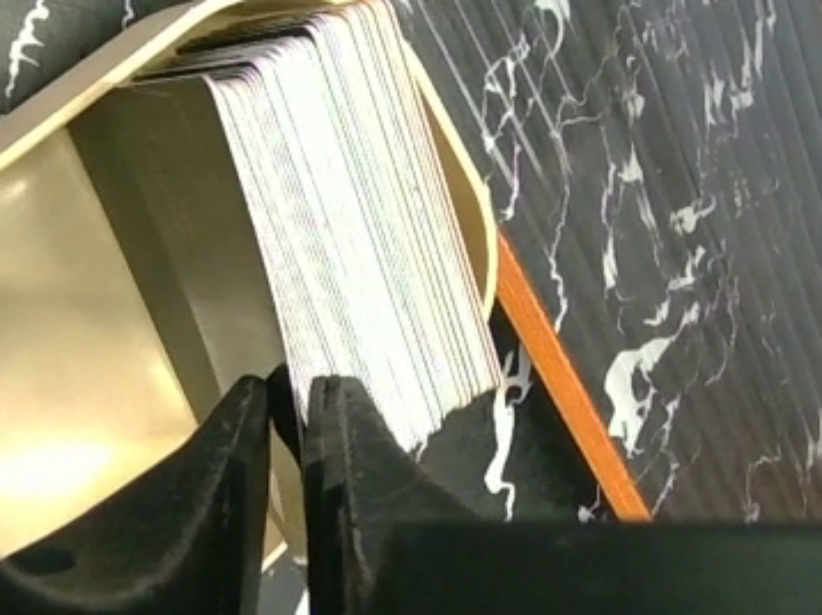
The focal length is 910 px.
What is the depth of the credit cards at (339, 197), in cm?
18.0
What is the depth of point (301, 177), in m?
0.157
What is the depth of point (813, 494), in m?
0.378
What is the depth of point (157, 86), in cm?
15.8
